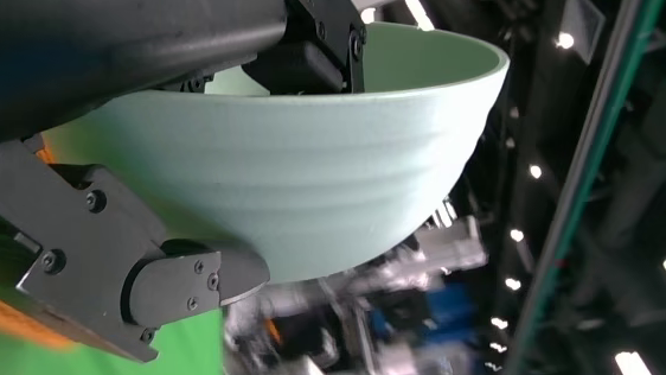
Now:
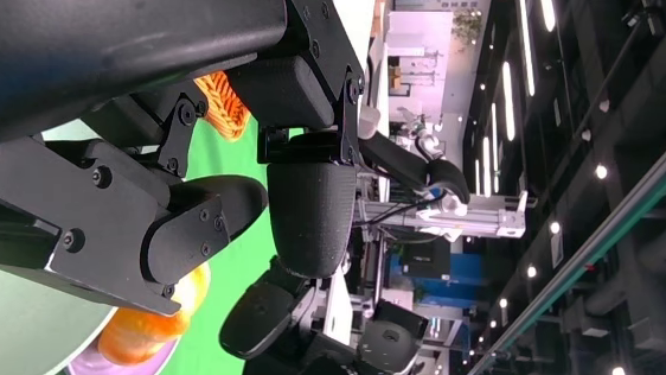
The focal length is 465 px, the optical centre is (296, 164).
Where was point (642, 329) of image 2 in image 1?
[629, 307]
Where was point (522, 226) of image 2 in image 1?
[479, 250]
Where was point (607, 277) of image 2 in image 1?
[578, 266]
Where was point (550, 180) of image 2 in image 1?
[495, 192]
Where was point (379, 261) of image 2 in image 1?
[361, 331]
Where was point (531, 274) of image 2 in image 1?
[514, 286]
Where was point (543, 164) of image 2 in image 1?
[483, 179]
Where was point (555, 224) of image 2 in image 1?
[514, 231]
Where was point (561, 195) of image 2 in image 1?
[509, 202]
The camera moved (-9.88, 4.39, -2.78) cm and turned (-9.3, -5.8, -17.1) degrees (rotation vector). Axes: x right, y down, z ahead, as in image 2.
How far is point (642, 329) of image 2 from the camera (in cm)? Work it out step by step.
Same point in image 1: (629, 307)
Lens distortion: small
Corrected for the turn = (629, 307) rotated by (9.3, 5.8, 17.1) degrees = (636, 335)
Parallax in x = 636 − 642 = -6 px, too small to triangulate
Depth by eye ≈ 389.9 cm
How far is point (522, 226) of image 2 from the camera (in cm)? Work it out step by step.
Same point in image 1: (479, 250)
Lens distortion: small
Corrected for the turn = (479, 250) rotated by (9.3, 5.8, 17.1) degrees = (506, 234)
Parallax in x = 506 − 522 = -16 px
Pixels from centre = 506 − 296 = 210 px
Depth = (focal length × move right − pixels from centre × move ahead) / parallax = (465 × (-9.88) − 210 × (-2.78)) / (-16) = (-4594.2 − (-583.8)) / (-16) = -4010.4 / (-16) = 250.7 cm
